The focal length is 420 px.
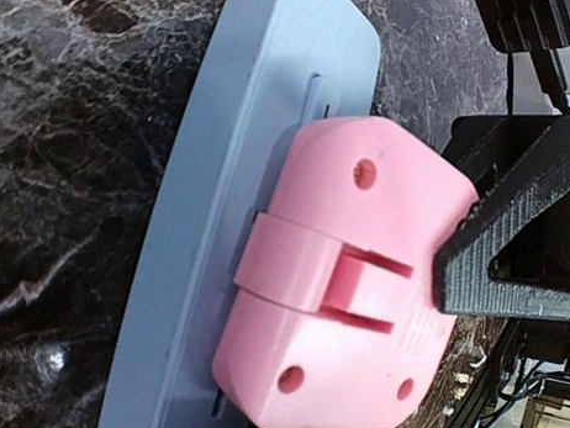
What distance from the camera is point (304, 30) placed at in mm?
94

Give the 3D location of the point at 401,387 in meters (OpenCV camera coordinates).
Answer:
(0.028, 0.041, 0.093)

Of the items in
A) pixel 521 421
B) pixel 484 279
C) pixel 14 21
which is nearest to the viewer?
pixel 14 21

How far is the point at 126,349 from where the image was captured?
88 millimetres

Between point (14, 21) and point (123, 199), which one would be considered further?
point (123, 199)

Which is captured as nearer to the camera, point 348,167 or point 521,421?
point 348,167

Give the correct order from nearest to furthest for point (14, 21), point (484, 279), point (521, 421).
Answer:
1. point (14, 21)
2. point (484, 279)
3. point (521, 421)

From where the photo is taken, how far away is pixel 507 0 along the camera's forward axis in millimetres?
117

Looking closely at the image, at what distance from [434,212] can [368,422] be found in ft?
0.158

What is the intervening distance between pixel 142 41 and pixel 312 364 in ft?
0.270

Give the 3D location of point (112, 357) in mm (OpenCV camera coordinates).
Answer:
(-43, 36, 95)

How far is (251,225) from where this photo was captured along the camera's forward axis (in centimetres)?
8.6

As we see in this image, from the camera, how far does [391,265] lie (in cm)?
8.5

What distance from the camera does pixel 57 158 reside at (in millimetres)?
82

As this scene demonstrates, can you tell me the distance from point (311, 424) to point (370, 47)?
9.9cm

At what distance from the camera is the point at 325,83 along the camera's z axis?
9.9 cm

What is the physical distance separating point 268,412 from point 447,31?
23.5 centimetres

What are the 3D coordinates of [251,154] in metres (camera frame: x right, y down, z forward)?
(-0.007, -0.012, 0.085)

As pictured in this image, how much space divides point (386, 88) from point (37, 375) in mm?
167

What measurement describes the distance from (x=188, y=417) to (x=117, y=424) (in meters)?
0.019

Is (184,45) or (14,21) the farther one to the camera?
(184,45)

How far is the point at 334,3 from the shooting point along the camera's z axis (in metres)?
0.102

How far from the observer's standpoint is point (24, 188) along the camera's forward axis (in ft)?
0.253
